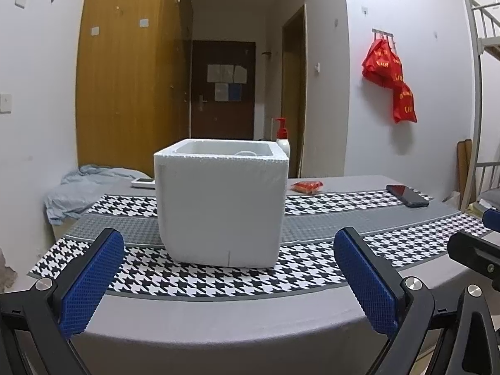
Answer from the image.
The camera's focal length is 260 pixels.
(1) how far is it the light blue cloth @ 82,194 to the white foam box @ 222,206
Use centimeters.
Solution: Roughly 119.4 cm.
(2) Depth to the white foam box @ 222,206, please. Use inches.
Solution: Depth: 12.7 in.
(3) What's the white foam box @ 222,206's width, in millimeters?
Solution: I'd estimate 168 mm.
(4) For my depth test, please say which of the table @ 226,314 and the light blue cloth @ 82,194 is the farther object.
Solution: The light blue cloth is the more distant one.
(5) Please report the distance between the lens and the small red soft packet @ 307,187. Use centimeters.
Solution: 66.3 cm, roughly.
